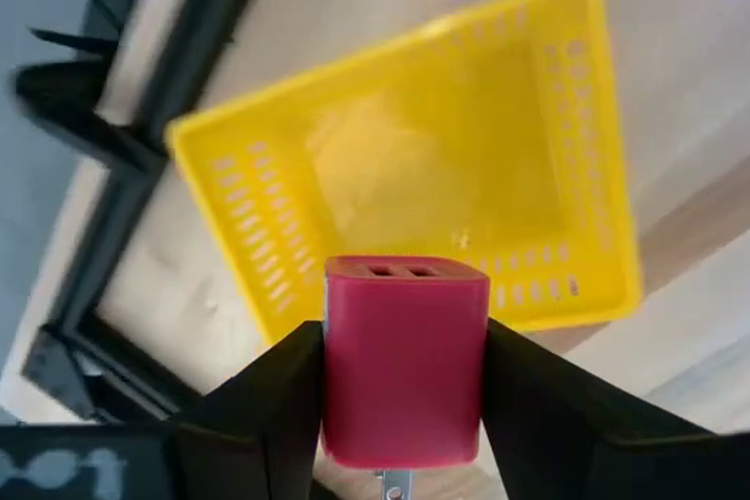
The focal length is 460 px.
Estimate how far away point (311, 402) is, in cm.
8.7
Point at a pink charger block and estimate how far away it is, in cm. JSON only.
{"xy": [407, 304], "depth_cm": 8.7}
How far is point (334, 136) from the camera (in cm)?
21.6
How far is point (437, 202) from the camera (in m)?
0.220
